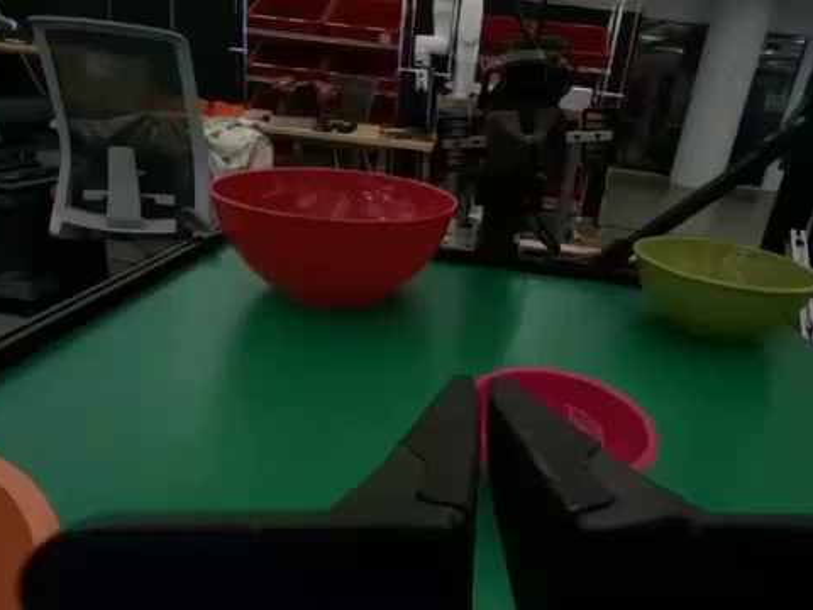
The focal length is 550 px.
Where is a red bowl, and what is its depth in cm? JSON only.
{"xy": [334, 231], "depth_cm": 48.1}
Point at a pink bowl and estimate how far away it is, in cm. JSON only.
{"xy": [595, 407], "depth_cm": 37.8}
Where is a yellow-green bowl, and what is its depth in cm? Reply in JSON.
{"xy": [734, 290], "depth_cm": 52.3}
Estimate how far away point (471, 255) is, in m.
0.764
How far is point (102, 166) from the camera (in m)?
1.826
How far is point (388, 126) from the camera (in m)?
3.284
